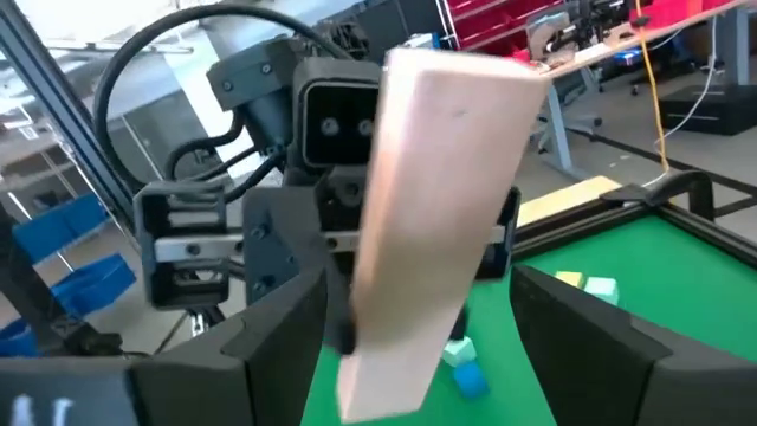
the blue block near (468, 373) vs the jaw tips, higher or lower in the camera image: lower
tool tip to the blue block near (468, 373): 14.0 in
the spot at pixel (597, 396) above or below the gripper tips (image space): below
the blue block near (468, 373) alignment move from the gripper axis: 3.4 in to the right; 9.9 in down
